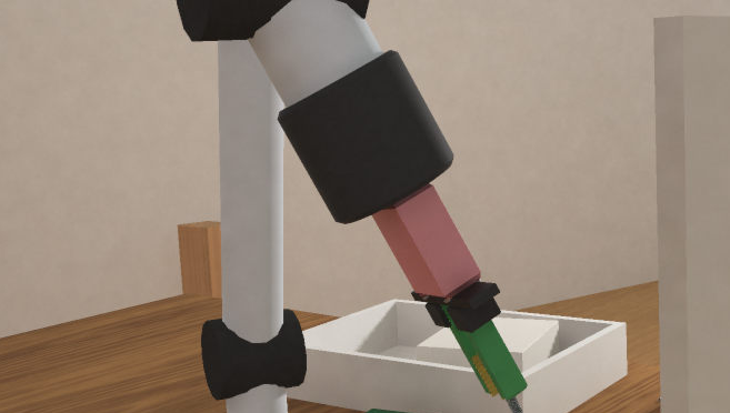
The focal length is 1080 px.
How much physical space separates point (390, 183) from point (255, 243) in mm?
481

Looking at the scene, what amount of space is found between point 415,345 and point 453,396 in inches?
15.22

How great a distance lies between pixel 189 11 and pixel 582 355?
0.95 metres

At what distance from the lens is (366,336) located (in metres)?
1.66

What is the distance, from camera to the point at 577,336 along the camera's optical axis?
1.54 meters

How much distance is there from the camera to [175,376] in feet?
5.37

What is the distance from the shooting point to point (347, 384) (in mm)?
1431

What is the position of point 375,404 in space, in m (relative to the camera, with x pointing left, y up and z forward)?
(-0.013, -0.259, 1.406)

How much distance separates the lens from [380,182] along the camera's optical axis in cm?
55.3

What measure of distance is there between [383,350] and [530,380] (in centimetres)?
45.3

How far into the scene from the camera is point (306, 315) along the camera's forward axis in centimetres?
199.4

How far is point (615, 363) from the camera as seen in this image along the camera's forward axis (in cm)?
147.6

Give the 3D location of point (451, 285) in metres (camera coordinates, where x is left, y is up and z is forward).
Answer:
(-0.046, -0.042, 0.574)

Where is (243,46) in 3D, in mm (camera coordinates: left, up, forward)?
(107, 142, 959)

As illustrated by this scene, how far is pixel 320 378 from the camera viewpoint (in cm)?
145.8

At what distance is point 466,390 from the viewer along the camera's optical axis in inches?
51.81
